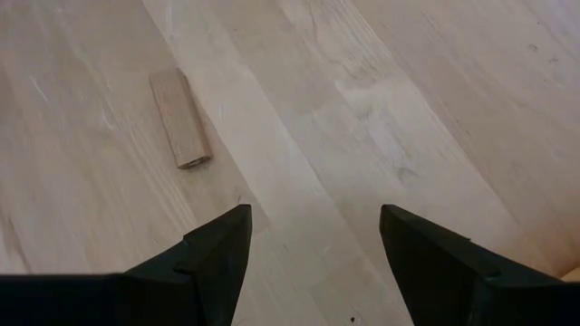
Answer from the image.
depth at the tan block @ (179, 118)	22.0cm.
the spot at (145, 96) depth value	23.7cm.
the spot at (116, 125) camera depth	23.8cm.
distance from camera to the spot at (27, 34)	26.2cm.
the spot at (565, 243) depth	18.1cm.
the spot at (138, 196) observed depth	22.7cm.
